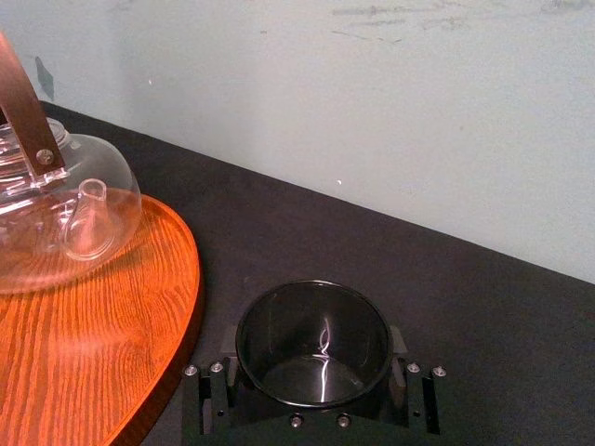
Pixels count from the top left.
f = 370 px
1. How far is it from the surface at [299, 72] over to the surface at [286, 426]? Answer in centimetres.
roughly 31.5 cm
2. In this picture, how far from the camera is the surface at [299, 72]? Answer in centimetres.
roughly 34.9 cm
3. how far apart the surface at [224, 214] and the surface at [249, 389]
Answer in centimetres.
roughly 23.5 cm
4. From where this photo was taken, how far away is the surface at [91, 296]? Answer in centimetres.
roughly 26.7 cm
5. How far away does the surface at [286, 426] sit from the point where this was shot? Answer in centimetres.
roughly 11.9 cm
6. How far does the camera sit from the surface at [442, 236]? Answer in centimetres.
roughly 32.6 cm
7. How much distance lies between the surface at [91, 296] and the surface at [442, 236], point to point? Answer in centimetres.
roughly 29.0 cm
8. Camera distance of the surface at [249, 389]? Answer in centimetres.
roughly 15.4 cm
